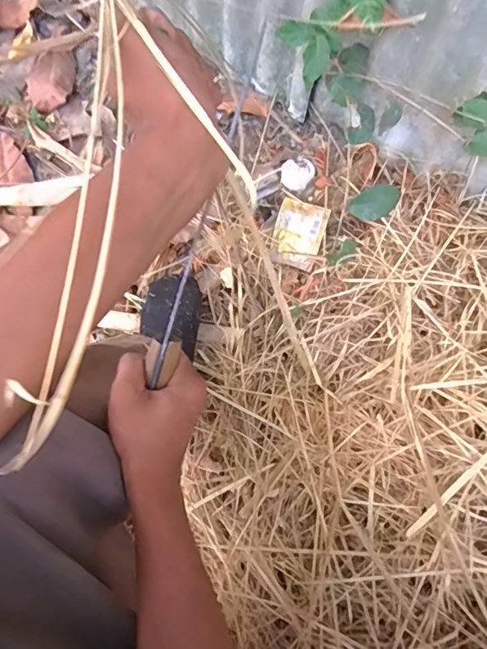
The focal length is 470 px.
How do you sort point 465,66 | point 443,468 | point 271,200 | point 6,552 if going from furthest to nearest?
point 271,200, point 465,66, point 443,468, point 6,552

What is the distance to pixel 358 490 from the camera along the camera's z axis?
639 mm

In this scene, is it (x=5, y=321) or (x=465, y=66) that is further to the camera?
(x=465, y=66)

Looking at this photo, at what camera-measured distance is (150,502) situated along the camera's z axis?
1.132 ft

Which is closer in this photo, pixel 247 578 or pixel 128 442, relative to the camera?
pixel 128 442

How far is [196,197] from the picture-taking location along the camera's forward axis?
0.947 ft

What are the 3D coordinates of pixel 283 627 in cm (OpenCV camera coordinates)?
(4.5, 34.3, 53.6)

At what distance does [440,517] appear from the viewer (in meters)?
0.540

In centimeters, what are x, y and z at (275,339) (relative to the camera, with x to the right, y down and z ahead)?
(5.1, 2.4, 74.3)

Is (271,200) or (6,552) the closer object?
(6,552)

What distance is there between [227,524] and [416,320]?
38.6cm

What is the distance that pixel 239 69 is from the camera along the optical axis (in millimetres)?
871

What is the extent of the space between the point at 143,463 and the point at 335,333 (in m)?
0.471

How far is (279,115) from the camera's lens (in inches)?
34.31

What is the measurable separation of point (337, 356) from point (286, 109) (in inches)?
18.32

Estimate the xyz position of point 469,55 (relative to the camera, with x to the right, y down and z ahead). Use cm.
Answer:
(30.5, -36.3, 63.8)

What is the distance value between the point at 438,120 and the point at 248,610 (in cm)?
73.0

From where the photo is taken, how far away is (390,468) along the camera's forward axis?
2.005ft

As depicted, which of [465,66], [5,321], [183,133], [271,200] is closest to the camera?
[5,321]

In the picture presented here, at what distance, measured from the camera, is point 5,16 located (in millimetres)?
969

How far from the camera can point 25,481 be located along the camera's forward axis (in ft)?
1.025

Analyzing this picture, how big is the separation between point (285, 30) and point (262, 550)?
676 millimetres

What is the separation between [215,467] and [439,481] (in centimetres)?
29.3
